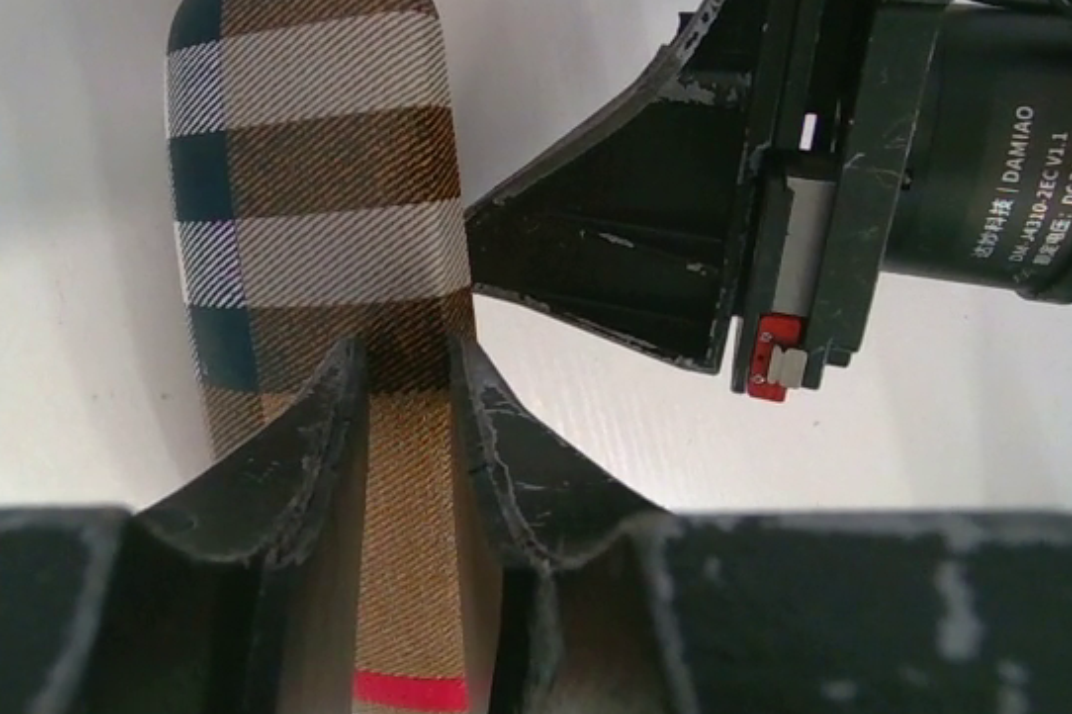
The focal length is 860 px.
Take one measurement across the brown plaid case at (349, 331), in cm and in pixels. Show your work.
True size ≈ 5.3 cm
Opposite edges: (195, 348), (470, 319)
Size in the image = sqrt((470 - 195)^2 + (348 - 319)^2) = 277 px
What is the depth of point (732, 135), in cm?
17.9
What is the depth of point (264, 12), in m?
0.14
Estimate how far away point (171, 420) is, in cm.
20.6
